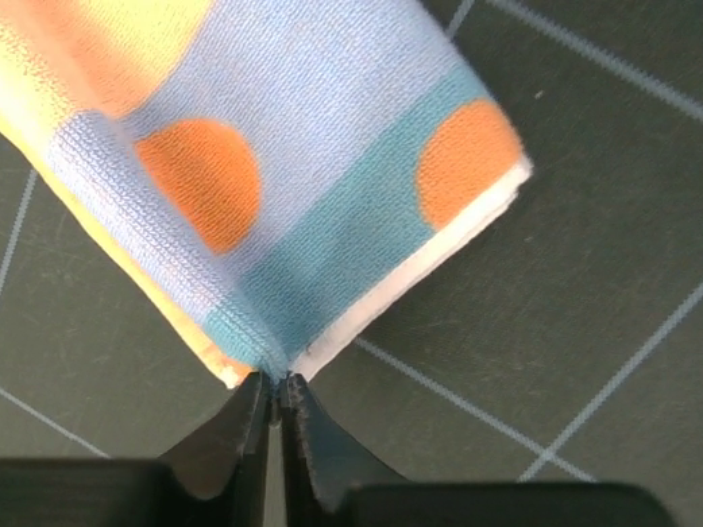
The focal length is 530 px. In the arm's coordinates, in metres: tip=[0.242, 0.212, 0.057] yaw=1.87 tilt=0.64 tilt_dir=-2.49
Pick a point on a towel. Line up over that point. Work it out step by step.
Towel: at (275, 162)
Where the gripper would land: (272, 386)
Error right in the image ≈ -0.006 m
Error up in the image ≈ 0.061 m
Image right, in the arm's axes = (cos(yaw), sin(yaw)) = (cos(1.87), sin(1.87)) = (-0.295, 0.956)
Image up, in the arm's axes = (-sin(yaw), cos(yaw)) = (-0.956, -0.295)
Move = error right * image right + error up * image up = -0.006 * (-0.295, 0.956) + 0.061 * (-0.956, -0.295) = (-0.057, -0.024) m
Goal = tip + move = (0.242, 0.212) + (-0.057, -0.024) = (0.185, 0.188) m
Length of the move = sqrt((-0.057)^2 + (-0.024)^2) = 0.062 m
Already lined up (within 0.02 m)? 0.062 >= 0.02, so no
